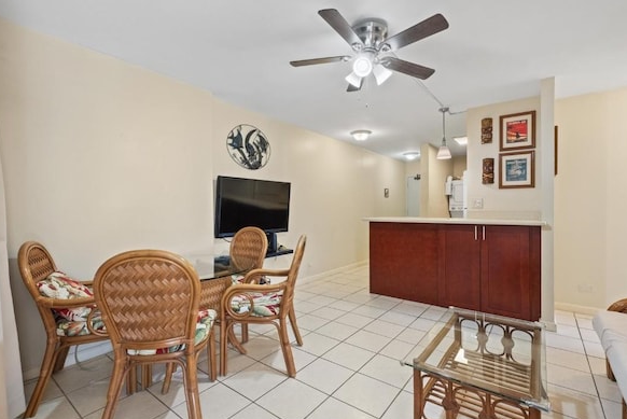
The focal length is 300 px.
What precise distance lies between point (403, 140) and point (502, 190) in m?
2.22

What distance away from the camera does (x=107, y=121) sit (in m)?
2.37

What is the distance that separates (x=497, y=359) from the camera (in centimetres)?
175

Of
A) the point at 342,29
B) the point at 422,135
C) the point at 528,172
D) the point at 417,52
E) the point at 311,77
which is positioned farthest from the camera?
the point at 422,135

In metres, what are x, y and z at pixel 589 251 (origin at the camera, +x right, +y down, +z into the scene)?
(2.96, 0.45, 3.17)

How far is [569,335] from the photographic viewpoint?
105 inches

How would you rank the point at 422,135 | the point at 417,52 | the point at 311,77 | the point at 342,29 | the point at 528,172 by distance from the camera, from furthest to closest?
the point at 422,135 > the point at 528,172 > the point at 311,77 > the point at 417,52 > the point at 342,29

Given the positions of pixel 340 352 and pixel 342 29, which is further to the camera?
pixel 340 352

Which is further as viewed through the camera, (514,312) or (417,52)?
(514,312)

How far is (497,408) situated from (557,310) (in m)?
2.42

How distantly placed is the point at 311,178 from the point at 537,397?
378 centimetres

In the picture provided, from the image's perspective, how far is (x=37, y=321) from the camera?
6.74ft

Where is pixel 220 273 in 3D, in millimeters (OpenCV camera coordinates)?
(-661, 449, 2105)

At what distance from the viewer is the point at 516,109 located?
3.36 m

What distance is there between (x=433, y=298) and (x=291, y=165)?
8.33 ft

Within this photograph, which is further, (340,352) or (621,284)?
(621,284)

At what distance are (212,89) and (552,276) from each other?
12.5 ft

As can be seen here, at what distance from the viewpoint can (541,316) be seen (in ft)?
9.30

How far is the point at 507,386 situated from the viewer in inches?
57.0

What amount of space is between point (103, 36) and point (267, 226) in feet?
7.87

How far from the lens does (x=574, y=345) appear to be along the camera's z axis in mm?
2484

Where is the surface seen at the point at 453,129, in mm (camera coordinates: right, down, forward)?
(2194, -1257, 4617)

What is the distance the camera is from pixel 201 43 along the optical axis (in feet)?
7.23
